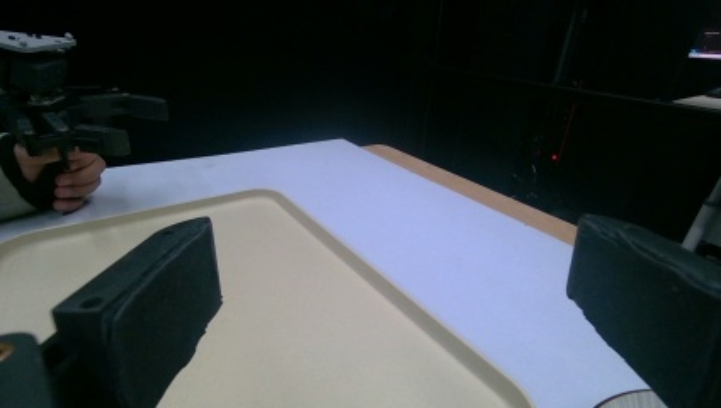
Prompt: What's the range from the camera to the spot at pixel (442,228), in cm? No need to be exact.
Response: roughly 42cm

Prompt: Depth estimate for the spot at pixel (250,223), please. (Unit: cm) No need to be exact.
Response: roughly 40cm

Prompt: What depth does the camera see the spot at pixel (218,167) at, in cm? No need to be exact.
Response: roughly 55cm

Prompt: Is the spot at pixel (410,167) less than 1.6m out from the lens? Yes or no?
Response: yes

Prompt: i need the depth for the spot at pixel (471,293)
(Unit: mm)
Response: roughly 317mm

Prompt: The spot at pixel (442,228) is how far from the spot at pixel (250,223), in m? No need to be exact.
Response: roughly 0.21m

